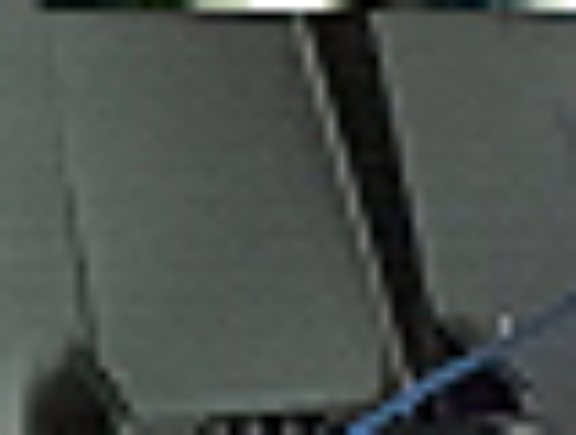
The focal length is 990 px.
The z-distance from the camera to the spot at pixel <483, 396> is 21.6 inches.
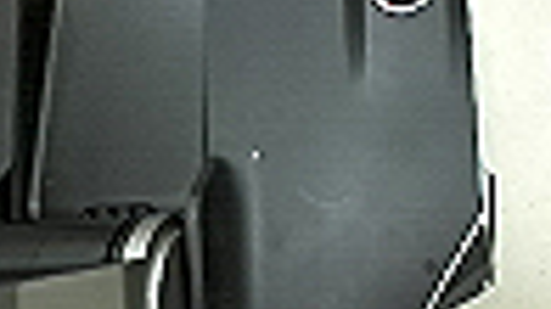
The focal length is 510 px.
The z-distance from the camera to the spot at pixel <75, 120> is 20.3 inches.
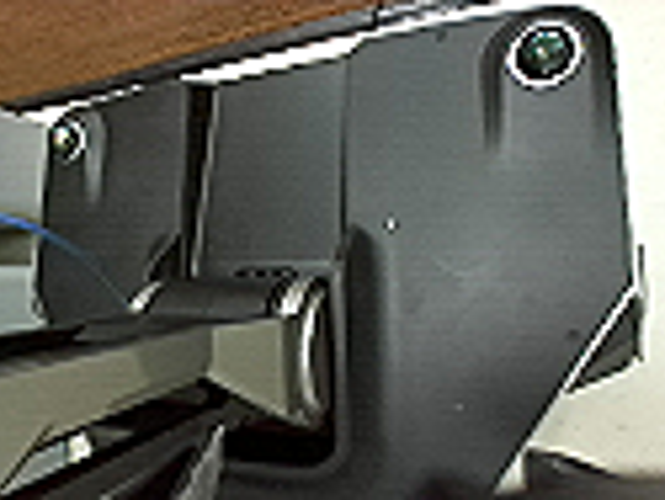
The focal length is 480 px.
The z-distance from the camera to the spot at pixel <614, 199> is 15.0 inches.
